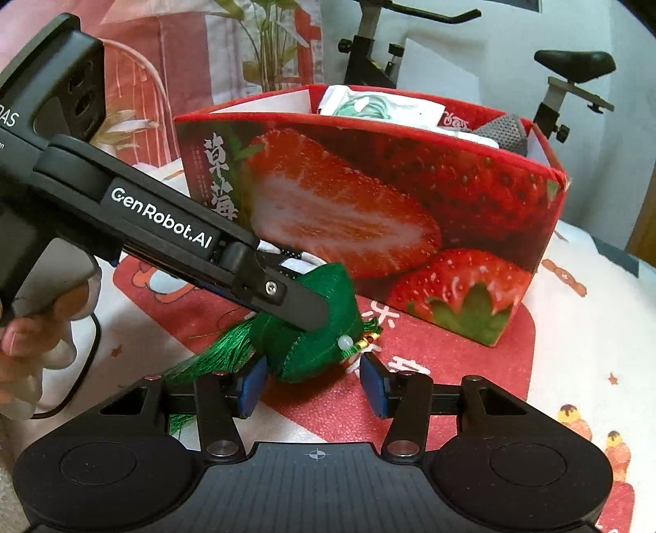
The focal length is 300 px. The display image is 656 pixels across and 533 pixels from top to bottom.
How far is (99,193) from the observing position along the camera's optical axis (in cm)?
7.4

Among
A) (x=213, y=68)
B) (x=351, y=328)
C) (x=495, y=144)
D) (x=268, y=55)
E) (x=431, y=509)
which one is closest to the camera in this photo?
(x=431, y=509)

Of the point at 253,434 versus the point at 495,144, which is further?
the point at 495,144

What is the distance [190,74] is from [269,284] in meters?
0.59

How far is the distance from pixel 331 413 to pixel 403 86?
2.964 feet

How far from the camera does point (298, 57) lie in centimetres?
65.3

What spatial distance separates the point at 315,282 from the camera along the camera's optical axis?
15.7 centimetres

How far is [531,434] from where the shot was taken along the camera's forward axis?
5.2cm

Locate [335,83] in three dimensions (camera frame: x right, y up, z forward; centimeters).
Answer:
(8.0, 69.7, 88.3)

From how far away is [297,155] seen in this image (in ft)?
0.61

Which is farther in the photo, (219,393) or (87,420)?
(219,393)

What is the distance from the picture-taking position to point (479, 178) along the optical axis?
0.424 ft

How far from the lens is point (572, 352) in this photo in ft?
0.56

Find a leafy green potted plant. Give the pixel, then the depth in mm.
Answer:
[267, 37], 549 mm

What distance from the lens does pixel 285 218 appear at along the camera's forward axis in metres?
0.23

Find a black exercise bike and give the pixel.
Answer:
[574, 69]

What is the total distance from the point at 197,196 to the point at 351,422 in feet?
0.81

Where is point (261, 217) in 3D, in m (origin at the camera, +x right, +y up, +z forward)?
(-0.042, 0.057, 0.244)

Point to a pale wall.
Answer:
(471, 53)

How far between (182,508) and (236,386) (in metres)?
0.06
